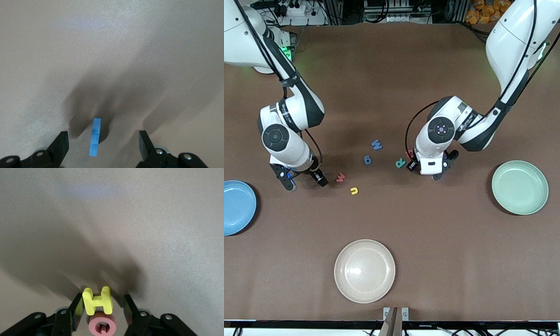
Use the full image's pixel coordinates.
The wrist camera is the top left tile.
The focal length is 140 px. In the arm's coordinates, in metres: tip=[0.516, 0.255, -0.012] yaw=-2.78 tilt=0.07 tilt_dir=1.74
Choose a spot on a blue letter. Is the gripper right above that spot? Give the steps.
Blue letter: pixel (95, 141)
Going straight down, the gripper lands at: (103, 133)
Offset right in the image ≈ -0.007 m
Offset up in the image ≈ 0.006 m (measured parallel to the ground, though from here the point appears below the landing spot)
Image right, in the arm's axes = (cos(yaw), sin(yaw)) = (cos(-2.78), sin(-2.78)) = (-0.935, -0.354)
Image up, in the arm's axes = (-sin(yaw), cos(yaw)) = (0.354, -0.935)
Move = offset right × image right + offset up × image up = -0.007 × (-0.935, -0.354) + 0.006 × (0.354, -0.935) = (0.009, -0.003) m
Goal = tip + move = (0.516, 0.255) + (0.009, -0.003) = (0.525, 0.252) m
Length of the move = √(0.009² + (-0.003)²) = 0.009 m
Lined up (within 0.02 m)? 0.009 < 0.02, so yes
